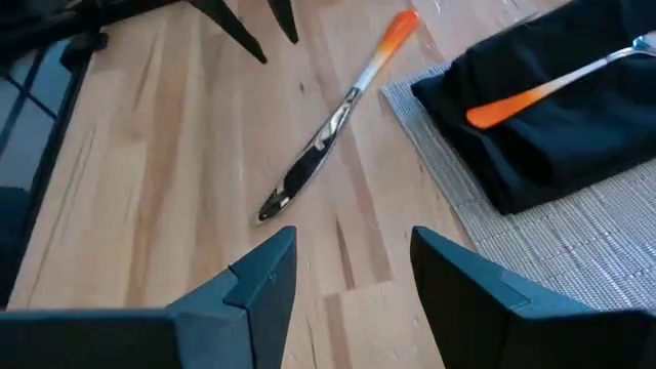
Question: What three-part shift, in the hand's frame, reaches the knife at (x=328, y=133) in cm?
Answer: 1.1 left, then 0.4 up, then 15.3 forward

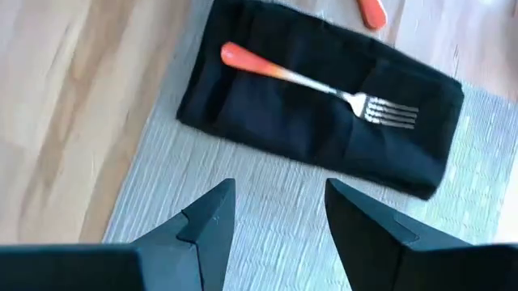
Question: What three-part shift, in the hand's frame, reaches the fork at (x=324, y=86) in cm?
Answer: 4.5 right, then 2.5 up, then 13.2 forward

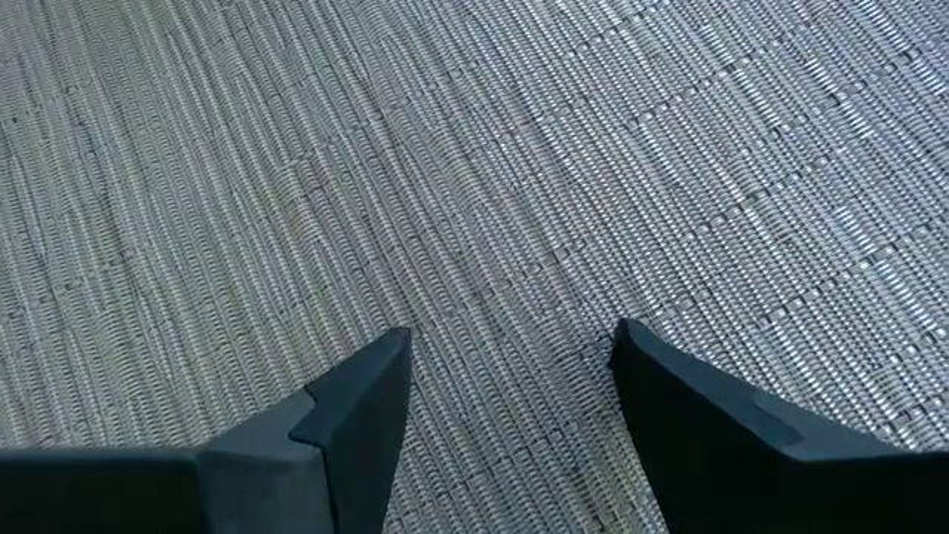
Question: What three-part shift, in the hand's frame, reaches the placemat at (x=447, y=149) in cm?
Answer: 1.8 left, then 4.0 up, then 3.7 forward

